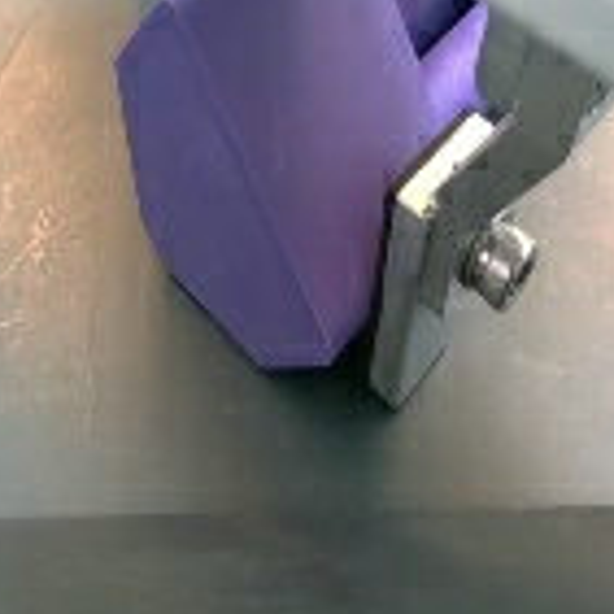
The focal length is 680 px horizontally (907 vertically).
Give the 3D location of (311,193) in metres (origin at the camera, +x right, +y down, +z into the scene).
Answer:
(0.001, -0.015, 0.127)

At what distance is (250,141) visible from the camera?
12.2 centimetres

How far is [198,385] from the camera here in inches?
5.45

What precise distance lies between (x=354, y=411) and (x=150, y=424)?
41 millimetres

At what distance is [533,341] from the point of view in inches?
5.67

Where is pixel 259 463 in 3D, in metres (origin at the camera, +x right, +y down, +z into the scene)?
(-0.009, 0.023, 0.130)

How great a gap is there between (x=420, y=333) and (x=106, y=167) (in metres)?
0.085

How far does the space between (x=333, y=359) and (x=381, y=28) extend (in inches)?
1.95

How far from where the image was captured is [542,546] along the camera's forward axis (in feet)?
0.340

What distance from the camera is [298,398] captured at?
0.450 ft

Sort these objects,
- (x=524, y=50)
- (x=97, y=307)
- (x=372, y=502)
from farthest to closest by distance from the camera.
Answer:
(x=97, y=307) > (x=372, y=502) > (x=524, y=50)

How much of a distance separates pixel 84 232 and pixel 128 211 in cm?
1.1

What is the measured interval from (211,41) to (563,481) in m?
0.089

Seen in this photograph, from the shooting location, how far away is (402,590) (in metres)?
0.089

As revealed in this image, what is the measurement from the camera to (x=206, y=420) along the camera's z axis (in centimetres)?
13.4

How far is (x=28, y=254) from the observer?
155 mm

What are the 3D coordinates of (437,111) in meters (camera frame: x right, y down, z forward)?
(0.029, -0.033, 0.158)

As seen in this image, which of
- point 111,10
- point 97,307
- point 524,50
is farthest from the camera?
point 111,10

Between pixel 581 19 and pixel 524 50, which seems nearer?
pixel 581 19

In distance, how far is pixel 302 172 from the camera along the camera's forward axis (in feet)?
0.415

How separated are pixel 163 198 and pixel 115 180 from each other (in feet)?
0.081

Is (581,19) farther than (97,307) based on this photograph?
No

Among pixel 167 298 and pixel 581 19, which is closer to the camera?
pixel 581 19
